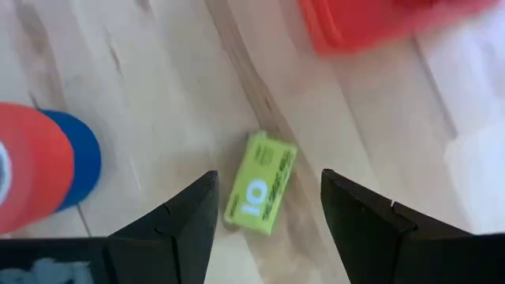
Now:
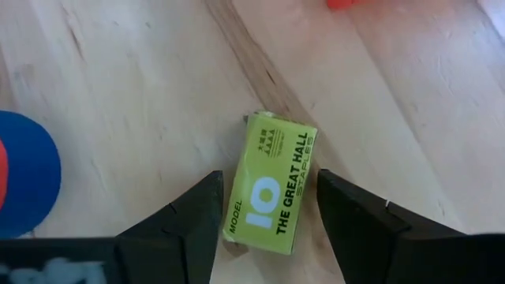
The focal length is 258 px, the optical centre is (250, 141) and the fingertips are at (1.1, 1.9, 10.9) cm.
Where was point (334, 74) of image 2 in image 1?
[316, 106]
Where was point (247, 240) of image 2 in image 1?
[241, 222]
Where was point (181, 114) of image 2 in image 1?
[197, 125]
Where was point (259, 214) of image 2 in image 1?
[251, 205]
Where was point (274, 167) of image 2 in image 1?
[264, 173]
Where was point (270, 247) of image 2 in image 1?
[257, 228]
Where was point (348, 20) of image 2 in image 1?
[330, 64]
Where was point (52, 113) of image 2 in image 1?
[94, 115]
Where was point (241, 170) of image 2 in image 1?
[240, 173]
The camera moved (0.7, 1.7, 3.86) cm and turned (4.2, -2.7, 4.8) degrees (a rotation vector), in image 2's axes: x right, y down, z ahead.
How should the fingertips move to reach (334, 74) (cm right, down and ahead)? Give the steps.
Same point in image 1: (316, 106)
Lens distortion: small
Corrected for the turn = (316, 106) rotated by (-4.2, 2.7, -4.8) degrees = (326, 119)
Shift in y = 119 − 74 = 45 px
Pixels from centre = 119 − 141 = -22 px
Depth = (focal length × move down − pixels from centre × move ahead) ÷ shift = (258 × 1.7 − (-22) × 3.86) ÷ 45 = (438.6 − (-84.92)) ÷ 45 = 523.52 ÷ 45 = 11.6 cm
Right of the camera = (x − centre x) × depth ÷ focal length = (334 − 250) × 11.6 ÷ 258 = 3.8 cm
Down from the camera = (y − centre y) × depth ÷ focal length = (74 − 141) × 11.6 ÷ 258 = -3.0 cm
Offset = (right, down, depth) − fingertips = (3.8, -3.0, 11.6) − (1.1, 1.9, 10.9) = (2.7, -4.9, 0.7) cm
If I closed now, would that point be between the fingertips? no
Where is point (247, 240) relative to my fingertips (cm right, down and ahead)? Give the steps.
Same point in image 1: (241, 222)
Lens distortion: small
Corrected for the turn = (241, 222) rotated by (-4.2, 2.7, -4.8) degrees = (261, 243)
Shift in x = 261 − 247 = 14 px
Pixels from centre = 261 − 250 = 11 px
Depth = (focal length × move right − pixels from centre × move ahead) ÷ shift = (258 × 0.7 − 11 × 3.86) ÷ 14 = (180.6 − 42.46) ÷ 14 = 138.14 ÷ 14 = 9.9 cm
Right of the camera = (x − centre x) × depth ÷ focal length = (247 − 250) × 9.9 ÷ 258 = -0.1 cm
Down from the camera = (y − centre y) × depth ÷ focal length = (240 − 141) × 9.9 ÷ 258 = 3.8 cm
Offset = (right, down, depth) − fingertips = (-0.1, 3.8, 9.9) − (1.1, 1.9, 10.9) = (-1.2, 1.9, -1.0) cm
If I closed now, would that point be between the fingertips? maybe
